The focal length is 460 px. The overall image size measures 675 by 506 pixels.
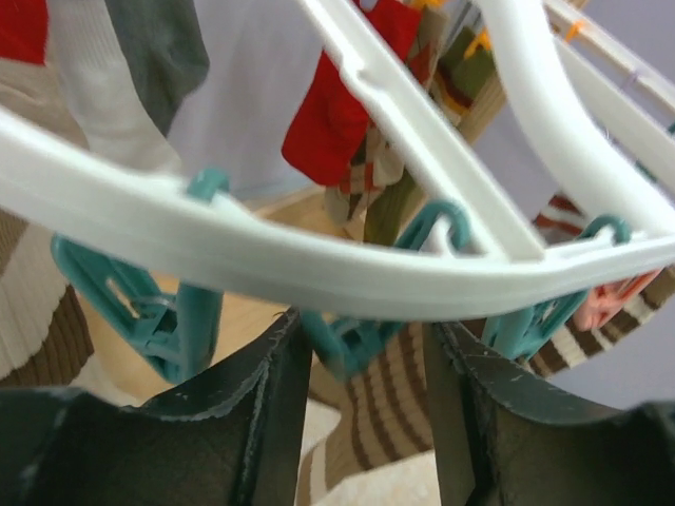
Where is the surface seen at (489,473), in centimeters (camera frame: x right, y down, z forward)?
(2.2, 3.2, 6.5)

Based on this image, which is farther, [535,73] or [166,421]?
[535,73]

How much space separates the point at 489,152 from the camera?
26.06 inches

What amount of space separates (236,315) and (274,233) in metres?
0.52

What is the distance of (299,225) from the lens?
68.2cm

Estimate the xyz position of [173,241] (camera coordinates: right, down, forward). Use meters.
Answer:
(-0.024, -0.002, 0.070)

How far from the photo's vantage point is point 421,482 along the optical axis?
0.53 meters

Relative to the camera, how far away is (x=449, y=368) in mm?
94

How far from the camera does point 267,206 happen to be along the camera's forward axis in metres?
0.64

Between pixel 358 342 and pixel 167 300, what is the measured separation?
0.05 meters

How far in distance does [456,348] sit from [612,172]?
90 millimetres

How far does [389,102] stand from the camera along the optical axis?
12.1cm

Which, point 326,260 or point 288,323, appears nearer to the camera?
point 326,260

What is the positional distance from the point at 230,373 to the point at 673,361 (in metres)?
0.62

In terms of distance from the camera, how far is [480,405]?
0.07 metres

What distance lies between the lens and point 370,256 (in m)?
0.07

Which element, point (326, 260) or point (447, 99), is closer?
point (326, 260)

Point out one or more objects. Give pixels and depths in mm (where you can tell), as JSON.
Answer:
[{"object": "brown striped sock", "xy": [386, 406]}, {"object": "teal clip", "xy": [355, 343], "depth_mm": 114}]
